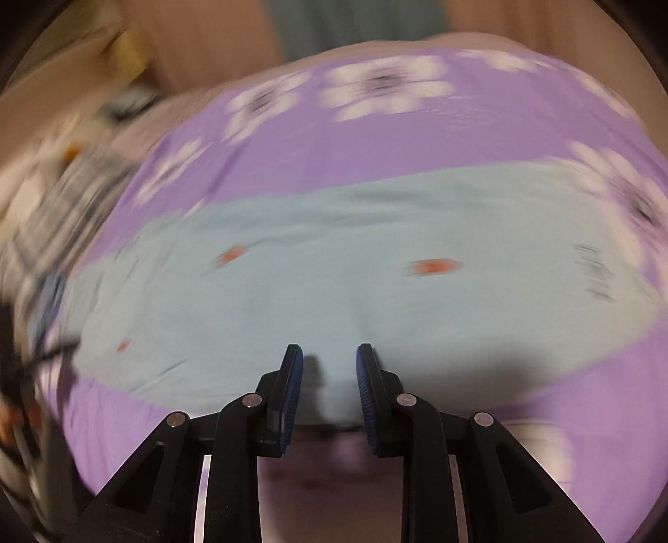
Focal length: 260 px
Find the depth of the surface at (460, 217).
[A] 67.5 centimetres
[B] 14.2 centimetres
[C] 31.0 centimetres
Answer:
B
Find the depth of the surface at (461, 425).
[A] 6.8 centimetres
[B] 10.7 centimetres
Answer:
A
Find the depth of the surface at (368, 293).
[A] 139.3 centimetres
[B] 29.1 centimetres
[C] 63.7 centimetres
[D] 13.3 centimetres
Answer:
D
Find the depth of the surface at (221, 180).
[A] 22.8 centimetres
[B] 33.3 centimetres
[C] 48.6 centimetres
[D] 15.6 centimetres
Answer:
B
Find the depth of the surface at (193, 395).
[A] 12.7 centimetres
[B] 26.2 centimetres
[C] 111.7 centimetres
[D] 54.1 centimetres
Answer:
A
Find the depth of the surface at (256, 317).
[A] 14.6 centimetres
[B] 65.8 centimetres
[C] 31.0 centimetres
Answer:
A
